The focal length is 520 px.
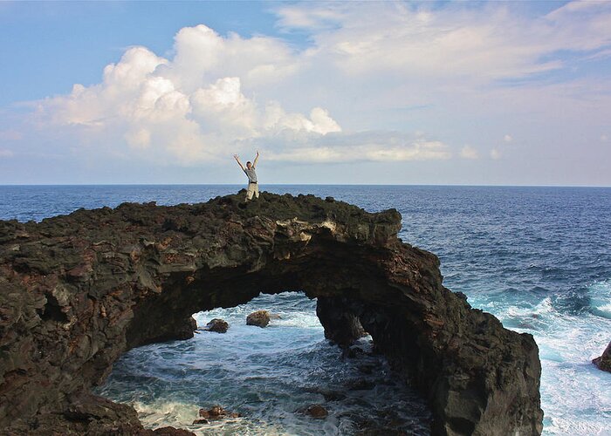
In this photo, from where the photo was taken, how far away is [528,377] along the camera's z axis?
17.7m

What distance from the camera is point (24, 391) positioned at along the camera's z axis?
13008 millimetres

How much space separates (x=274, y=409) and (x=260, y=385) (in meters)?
2.41

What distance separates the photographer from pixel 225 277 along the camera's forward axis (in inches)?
734

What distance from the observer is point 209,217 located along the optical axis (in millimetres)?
18141

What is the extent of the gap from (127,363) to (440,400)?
14412mm

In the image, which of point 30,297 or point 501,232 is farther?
point 501,232

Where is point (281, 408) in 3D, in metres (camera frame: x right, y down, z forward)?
(-0.90, 7.15, 19.36)

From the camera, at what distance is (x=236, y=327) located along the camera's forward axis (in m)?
31.1

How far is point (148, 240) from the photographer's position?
16.0 meters

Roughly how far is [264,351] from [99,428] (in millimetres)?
13503

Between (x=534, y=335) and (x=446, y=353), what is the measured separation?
14.7 meters

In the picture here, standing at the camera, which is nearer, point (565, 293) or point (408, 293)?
point (408, 293)

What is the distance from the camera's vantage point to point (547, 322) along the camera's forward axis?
32.2 meters

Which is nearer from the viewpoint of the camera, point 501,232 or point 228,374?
point 228,374

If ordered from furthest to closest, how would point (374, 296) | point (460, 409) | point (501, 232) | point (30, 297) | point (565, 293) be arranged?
point (501, 232) → point (565, 293) → point (374, 296) → point (460, 409) → point (30, 297)

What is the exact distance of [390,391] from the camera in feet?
69.2

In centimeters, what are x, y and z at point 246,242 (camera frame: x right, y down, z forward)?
(-199, 84, 1741)

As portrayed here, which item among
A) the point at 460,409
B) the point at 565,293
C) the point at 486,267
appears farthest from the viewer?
the point at 486,267

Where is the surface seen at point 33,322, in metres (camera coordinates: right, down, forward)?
(-6.70, 2.57, 12.72)

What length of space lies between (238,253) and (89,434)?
6.82 m

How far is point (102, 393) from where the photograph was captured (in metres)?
20.3

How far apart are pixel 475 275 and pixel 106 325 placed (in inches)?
1393
